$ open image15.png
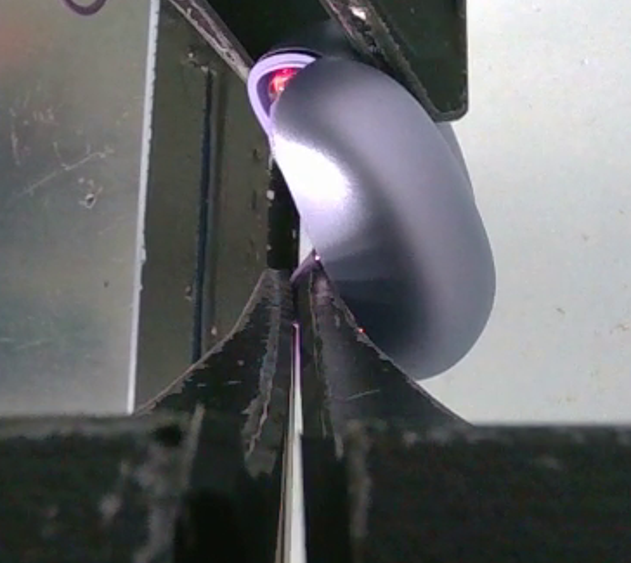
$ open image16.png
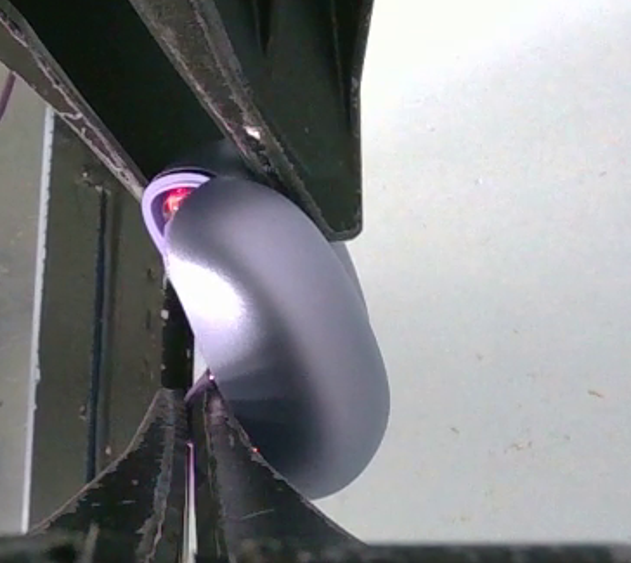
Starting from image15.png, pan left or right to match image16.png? right
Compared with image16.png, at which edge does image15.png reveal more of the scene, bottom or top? bottom
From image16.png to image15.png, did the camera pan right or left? left
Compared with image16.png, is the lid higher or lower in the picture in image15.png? higher
